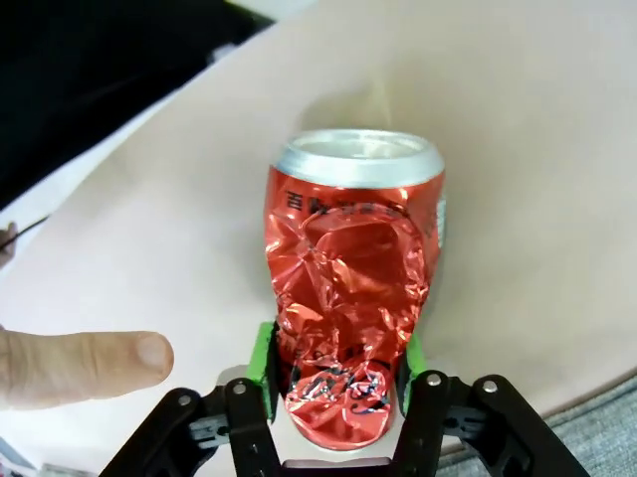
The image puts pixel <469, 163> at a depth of 12.4 cm.
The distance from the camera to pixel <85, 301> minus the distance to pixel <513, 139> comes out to 7.4 cm.
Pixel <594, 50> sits 9.2 cm from the camera.
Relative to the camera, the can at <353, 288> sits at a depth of 10.5 cm.
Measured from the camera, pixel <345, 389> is 11.7 cm away.
